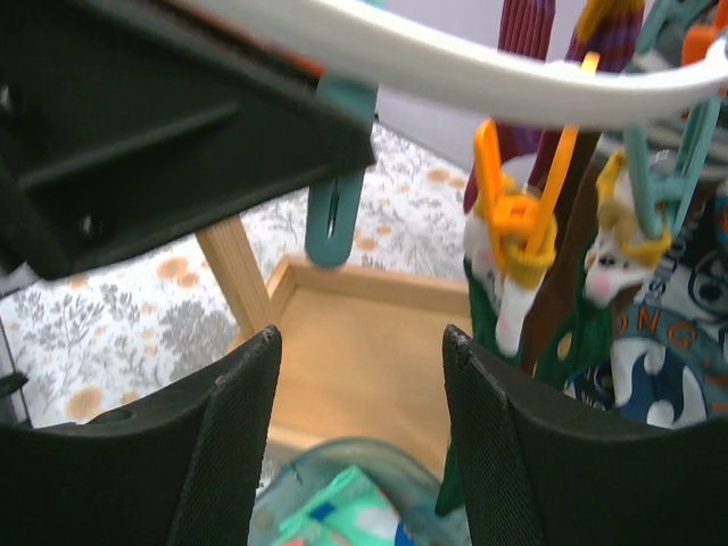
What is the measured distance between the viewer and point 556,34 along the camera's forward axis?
569 mm

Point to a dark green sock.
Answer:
[592,330]

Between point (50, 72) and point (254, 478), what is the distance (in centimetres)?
10.6

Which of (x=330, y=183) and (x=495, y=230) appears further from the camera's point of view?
(x=495, y=230)

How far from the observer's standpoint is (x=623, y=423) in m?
0.072

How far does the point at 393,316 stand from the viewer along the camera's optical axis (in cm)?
56.0

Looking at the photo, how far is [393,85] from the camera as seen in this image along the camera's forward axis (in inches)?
4.12

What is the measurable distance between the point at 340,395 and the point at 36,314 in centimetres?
45.5

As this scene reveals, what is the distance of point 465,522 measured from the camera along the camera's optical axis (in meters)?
0.348

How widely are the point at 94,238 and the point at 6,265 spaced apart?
1.8 centimetres

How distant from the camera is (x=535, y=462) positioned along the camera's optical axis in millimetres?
68

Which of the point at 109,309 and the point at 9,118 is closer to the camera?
the point at 9,118

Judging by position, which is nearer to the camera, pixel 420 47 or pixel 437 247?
pixel 420 47

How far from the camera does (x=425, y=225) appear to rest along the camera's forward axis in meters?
0.677

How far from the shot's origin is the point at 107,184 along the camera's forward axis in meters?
0.109

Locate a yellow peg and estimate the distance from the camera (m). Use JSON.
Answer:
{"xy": [512, 222], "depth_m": 0.151}

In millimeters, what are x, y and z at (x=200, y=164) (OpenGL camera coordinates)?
(-41, 29, -112)

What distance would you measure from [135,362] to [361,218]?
37.2 centimetres

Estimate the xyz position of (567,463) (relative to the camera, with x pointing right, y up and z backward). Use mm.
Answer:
(26, -24, -58)
